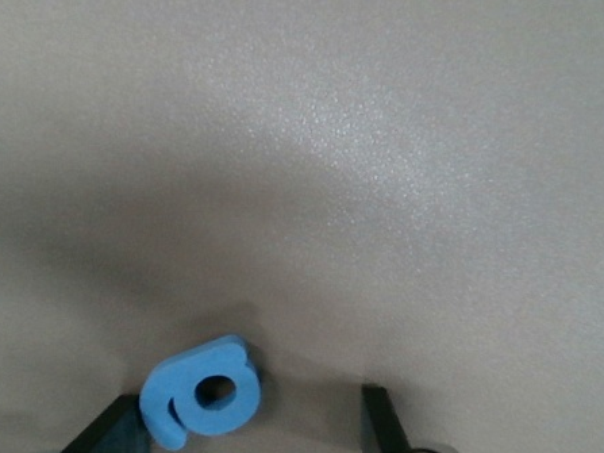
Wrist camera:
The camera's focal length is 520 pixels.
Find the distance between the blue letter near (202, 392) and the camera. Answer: That's 14.1 cm.
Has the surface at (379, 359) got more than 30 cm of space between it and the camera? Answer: no
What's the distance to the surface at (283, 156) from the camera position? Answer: Its depth is about 14.1 cm.
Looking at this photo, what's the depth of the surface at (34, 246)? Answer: Depth: 13.8 cm.
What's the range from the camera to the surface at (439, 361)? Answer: Roughly 14.9 cm.
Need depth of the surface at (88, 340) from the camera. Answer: Estimated at 14.0 cm.
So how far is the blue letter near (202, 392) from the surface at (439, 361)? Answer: Roughly 6.7 cm in a straight line.
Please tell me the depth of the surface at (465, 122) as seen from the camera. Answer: I'd estimate 14.5 cm.
